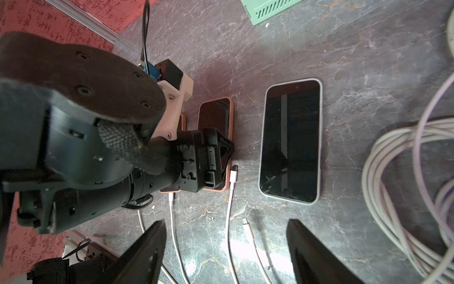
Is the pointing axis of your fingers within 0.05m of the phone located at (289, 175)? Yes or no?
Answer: no
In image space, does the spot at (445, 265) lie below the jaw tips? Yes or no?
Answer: Yes.
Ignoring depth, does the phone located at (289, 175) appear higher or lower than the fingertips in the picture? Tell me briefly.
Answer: In the picture, the phone located at (289, 175) appears higher than the fingertips.
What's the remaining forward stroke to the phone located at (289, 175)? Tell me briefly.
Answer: Looking down the gripper's axis, the fingertips are behind the phone located at (289, 175) by 10.2cm.
